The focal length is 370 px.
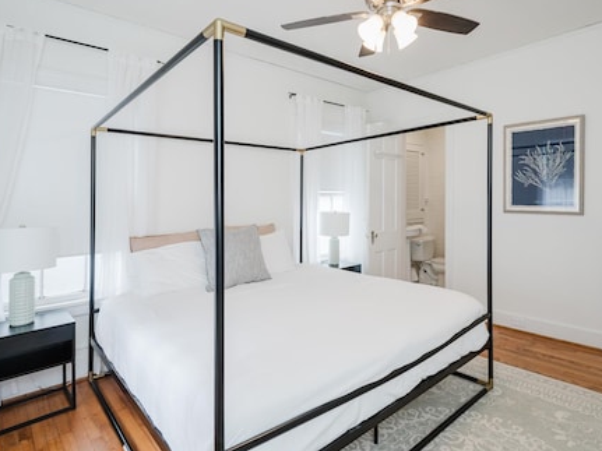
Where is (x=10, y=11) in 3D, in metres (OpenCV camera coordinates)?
(-1.88, -1.41, 2.61)

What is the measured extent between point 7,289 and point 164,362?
170 centimetres

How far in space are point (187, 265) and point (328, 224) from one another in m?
1.60

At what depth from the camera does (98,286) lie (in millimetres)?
2864

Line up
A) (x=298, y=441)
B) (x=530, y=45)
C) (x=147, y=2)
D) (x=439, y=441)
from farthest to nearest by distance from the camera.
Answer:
(x=530, y=45) > (x=147, y=2) > (x=439, y=441) > (x=298, y=441)

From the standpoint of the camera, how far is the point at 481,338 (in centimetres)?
228

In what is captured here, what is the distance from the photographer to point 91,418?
244cm

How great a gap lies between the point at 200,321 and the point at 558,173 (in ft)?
10.5

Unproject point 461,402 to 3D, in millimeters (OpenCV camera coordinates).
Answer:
(1031, 1125, 2307)

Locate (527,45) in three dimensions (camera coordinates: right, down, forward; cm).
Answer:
(213, -169, 322)

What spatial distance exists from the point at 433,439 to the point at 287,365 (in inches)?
42.4

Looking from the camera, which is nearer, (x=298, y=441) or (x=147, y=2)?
(x=298, y=441)

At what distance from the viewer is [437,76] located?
13.2ft

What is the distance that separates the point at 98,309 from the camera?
2.77 metres

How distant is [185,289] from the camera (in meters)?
2.69

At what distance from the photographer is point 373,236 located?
4.34 m

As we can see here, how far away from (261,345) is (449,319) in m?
1.05

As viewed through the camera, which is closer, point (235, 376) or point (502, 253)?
point (235, 376)

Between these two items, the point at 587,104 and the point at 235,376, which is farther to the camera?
the point at 587,104

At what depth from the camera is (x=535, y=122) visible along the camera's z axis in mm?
3242

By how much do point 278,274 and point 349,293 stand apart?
2.88 ft

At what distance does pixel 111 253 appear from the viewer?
2883 mm

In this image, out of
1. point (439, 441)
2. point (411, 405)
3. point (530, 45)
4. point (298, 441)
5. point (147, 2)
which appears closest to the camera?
point (298, 441)
